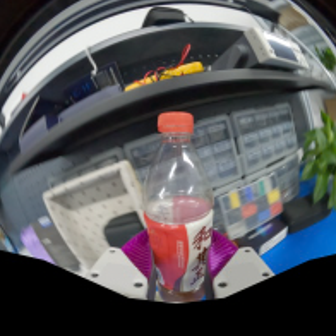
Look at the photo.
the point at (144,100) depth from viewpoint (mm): 213
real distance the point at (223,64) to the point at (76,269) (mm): 778
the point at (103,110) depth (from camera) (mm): 200
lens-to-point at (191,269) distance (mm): 103
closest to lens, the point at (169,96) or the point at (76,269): point at (169,96)
